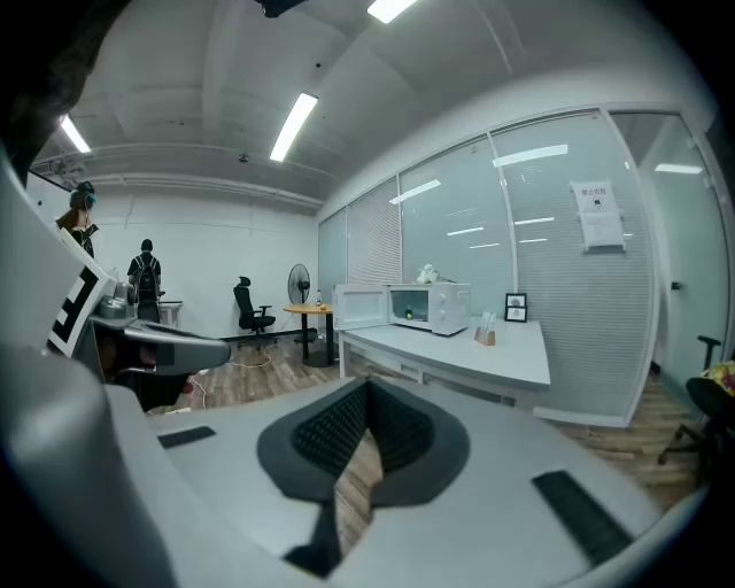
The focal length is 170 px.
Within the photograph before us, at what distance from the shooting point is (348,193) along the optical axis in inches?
102.47

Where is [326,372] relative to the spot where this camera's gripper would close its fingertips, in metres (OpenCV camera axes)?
(-0.469, 0.874, 1.750)

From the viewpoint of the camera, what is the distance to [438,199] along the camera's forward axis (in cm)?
150.3

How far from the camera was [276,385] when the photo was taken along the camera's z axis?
4.973ft

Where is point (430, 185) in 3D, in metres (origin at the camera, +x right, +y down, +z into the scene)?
(0.629, -1.085, 1.557)

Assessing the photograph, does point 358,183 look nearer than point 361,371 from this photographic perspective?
No

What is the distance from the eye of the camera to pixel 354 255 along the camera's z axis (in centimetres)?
254.0

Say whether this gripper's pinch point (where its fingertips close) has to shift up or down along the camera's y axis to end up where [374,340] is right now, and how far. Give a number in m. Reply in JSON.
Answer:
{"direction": "down", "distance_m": 0.165}

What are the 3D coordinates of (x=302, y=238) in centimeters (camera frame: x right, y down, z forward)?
(-136.0, -110.9, 338.7)

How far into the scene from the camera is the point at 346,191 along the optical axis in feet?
8.67

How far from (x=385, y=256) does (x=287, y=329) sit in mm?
2422

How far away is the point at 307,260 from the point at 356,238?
4.699 feet

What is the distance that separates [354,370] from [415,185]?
2.24m

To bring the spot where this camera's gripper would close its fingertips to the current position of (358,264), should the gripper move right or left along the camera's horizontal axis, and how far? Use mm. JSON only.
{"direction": "left", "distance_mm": 128}

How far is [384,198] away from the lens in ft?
6.70

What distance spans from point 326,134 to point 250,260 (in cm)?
258.4

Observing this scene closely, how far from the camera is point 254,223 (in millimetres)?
2866

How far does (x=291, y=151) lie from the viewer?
2.55m

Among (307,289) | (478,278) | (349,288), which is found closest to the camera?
(349,288)

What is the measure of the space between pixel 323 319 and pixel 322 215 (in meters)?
2.10

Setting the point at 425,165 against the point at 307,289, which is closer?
the point at 425,165

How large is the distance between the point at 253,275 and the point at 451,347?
132.89 inches

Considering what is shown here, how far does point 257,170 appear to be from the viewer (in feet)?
8.50

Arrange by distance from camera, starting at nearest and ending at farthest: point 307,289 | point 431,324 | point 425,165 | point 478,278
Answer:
point 431,324
point 478,278
point 425,165
point 307,289

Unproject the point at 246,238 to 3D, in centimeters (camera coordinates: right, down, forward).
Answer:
(-228.5, -100.3, 279.3)

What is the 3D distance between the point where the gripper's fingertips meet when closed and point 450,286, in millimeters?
750

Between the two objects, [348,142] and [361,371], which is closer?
[361,371]
